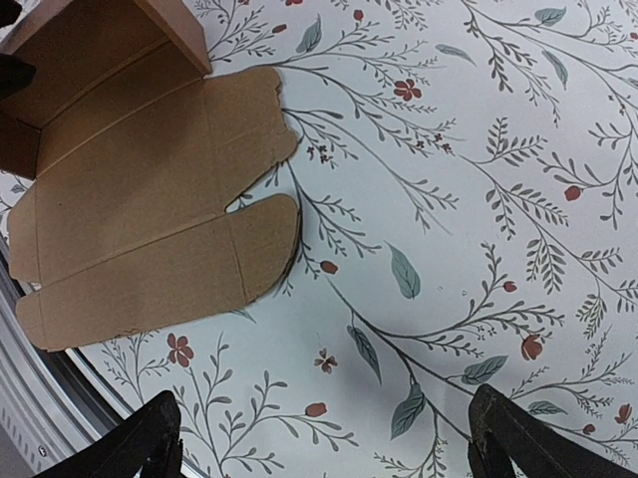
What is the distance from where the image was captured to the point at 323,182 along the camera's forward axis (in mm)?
165

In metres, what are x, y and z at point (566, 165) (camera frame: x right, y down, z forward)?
(0.128, -0.037, 0.142)

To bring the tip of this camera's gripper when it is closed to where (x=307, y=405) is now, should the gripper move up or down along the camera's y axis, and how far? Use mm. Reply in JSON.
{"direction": "down", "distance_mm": 30}

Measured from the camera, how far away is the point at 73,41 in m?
0.16

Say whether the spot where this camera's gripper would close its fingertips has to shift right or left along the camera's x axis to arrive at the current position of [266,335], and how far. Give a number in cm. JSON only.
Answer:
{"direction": "left", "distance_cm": 2.7}

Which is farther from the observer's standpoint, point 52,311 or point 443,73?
point 52,311

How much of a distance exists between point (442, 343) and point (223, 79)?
7.38 inches

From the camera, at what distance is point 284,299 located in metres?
0.16

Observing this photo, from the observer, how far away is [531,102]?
14.9 centimetres

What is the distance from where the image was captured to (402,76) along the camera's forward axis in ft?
0.54

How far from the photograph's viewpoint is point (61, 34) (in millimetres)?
147

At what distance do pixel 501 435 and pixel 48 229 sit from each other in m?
0.29

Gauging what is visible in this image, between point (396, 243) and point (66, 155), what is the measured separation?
0.804 feet

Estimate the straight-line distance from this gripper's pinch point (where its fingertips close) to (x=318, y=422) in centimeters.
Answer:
6.8

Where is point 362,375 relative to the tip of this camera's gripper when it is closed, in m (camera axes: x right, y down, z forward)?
(0.018, 0.012, 0.056)

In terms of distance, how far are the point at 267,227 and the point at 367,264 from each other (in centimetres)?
5.1

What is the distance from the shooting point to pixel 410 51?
16.6cm

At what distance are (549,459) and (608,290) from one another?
12.8cm

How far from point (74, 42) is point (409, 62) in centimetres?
21.5

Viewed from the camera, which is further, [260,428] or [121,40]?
[121,40]

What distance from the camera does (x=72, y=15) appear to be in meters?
0.14

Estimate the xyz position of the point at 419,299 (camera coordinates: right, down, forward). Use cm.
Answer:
(4.5, 2.8, 14.9)

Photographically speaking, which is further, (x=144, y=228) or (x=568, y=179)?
(x=144, y=228)

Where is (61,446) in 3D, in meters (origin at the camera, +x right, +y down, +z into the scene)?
(-0.205, 0.166, 0.178)

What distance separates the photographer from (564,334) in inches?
5.20
